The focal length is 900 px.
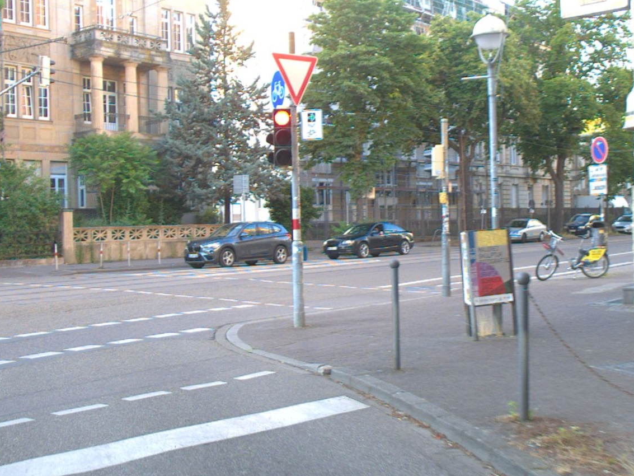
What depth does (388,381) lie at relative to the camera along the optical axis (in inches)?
326

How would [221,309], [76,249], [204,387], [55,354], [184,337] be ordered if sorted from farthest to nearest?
[76,249], [221,309], [184,337], [55,354], [204,387]

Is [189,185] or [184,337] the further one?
[189,185]

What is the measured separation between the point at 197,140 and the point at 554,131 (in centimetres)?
2636

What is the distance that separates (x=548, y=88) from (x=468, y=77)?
8.66 meters

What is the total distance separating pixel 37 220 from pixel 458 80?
25.1 meters

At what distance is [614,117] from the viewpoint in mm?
57208

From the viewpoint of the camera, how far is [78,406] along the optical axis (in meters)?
7.89

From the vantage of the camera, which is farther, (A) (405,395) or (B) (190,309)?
(B) (190,309)

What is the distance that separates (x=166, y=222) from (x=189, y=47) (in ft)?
36.0

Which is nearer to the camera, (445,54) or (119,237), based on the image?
(119,237)

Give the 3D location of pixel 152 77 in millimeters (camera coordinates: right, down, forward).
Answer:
(-8552, -7985, 47194)

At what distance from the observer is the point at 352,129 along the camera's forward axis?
44573 mm

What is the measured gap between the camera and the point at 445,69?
164 feet

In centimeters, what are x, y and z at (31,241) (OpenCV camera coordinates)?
(-1105, 10, 3540)

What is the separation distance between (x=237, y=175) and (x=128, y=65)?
25.1ft

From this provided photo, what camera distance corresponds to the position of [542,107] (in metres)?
56.3

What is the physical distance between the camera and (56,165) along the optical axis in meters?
42.9

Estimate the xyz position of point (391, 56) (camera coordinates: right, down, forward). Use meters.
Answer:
(3.61, -8.42, 43.71)

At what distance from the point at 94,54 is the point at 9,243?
1108cm

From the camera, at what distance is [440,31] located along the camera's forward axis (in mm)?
51595

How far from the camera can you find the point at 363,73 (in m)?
43.0

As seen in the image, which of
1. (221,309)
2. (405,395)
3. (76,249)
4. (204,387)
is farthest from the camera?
(76,249)
